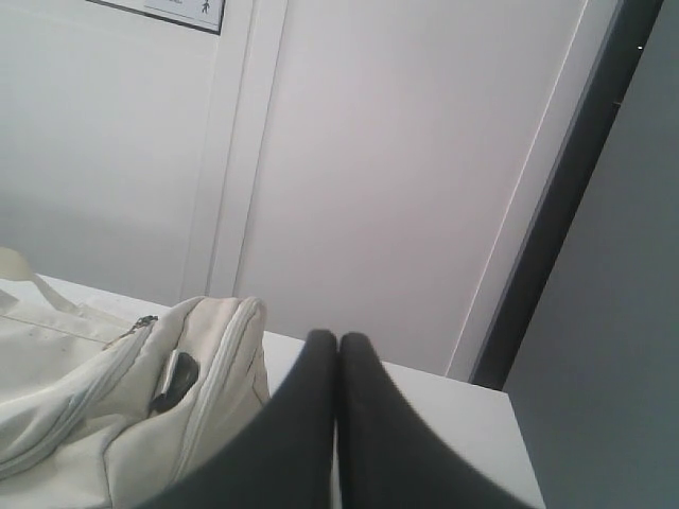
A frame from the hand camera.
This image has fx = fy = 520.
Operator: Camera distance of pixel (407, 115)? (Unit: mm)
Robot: The camera is 1006 mm from pixel (407, 115).
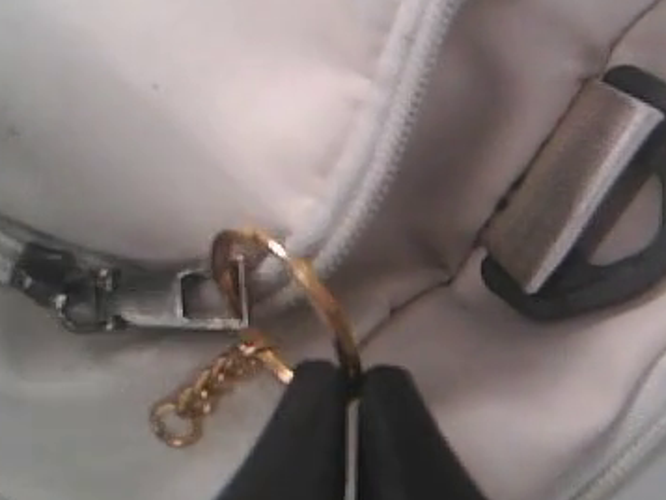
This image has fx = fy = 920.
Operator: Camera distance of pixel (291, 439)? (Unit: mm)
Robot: The camera is 99 mm from pixel (291, 439).
